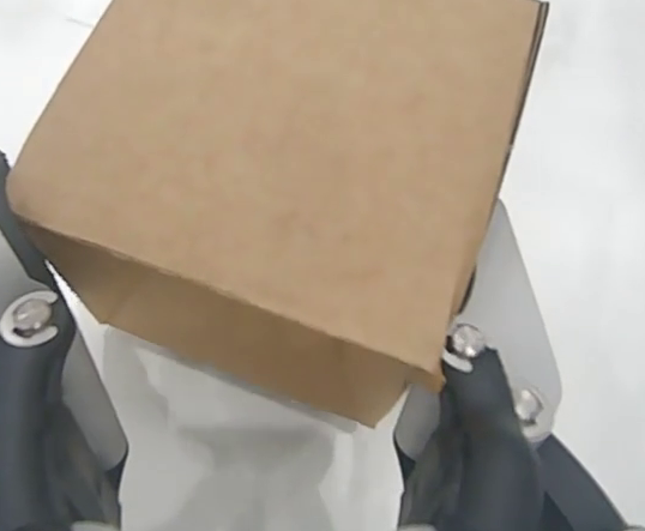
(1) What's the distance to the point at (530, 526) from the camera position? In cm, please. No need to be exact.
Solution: The point at (530, 526) sits about 7 centimetres away.
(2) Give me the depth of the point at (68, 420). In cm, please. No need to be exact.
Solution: Around 9 centimetres.
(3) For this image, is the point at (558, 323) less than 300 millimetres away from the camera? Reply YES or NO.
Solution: YES
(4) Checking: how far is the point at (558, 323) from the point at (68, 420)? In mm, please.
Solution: Somewhere around 156 millimetres.
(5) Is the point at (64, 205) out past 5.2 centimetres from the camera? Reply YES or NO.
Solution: YES
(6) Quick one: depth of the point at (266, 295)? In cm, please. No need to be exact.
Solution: 9 centimetres or so.
